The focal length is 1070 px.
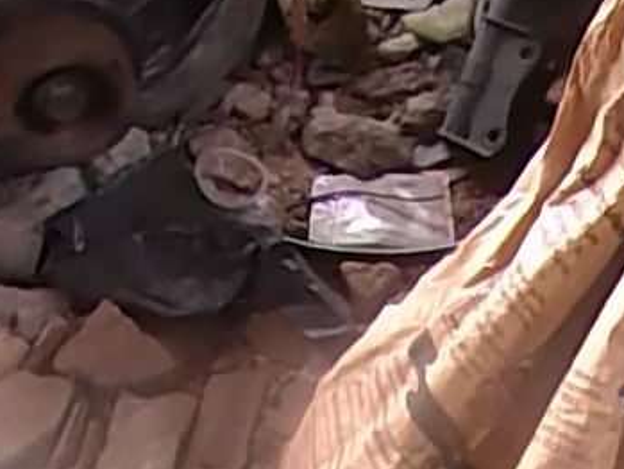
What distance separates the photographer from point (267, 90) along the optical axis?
3.603ft

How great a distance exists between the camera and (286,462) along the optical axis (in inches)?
22.50

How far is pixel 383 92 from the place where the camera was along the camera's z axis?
3.517 ft

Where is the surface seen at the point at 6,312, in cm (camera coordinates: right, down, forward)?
(-26.8, 6.8, 94.1)

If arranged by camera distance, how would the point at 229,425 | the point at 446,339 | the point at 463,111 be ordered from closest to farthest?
the point at 446,339 < the point at 229,425 < the point at 463,111

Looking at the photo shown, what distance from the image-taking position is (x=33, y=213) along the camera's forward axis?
1009 mm

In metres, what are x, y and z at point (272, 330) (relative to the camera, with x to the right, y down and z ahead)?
(-0.033, 0.081, 0.905)

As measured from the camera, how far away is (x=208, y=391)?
88.6cm

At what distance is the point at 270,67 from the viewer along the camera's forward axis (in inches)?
44.11

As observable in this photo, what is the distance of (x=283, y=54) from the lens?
1144 millimetres

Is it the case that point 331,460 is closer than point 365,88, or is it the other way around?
point 331,460

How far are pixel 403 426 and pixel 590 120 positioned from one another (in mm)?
162

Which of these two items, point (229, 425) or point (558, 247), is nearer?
point (558, 247)

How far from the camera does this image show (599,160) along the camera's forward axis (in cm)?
46.4

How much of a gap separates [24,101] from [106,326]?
0.201 metres

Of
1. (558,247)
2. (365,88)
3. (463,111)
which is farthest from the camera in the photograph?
(365,88)

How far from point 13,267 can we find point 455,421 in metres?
0.565

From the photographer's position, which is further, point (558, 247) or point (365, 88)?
point (365, 88)

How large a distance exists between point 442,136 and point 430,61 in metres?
0.093

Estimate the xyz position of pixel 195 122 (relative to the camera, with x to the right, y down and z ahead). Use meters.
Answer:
(-0.118, -0.113, 1.080)

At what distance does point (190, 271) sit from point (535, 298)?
0.497 meters

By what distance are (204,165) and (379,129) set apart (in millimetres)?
180

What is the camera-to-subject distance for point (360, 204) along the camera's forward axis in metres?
0.952
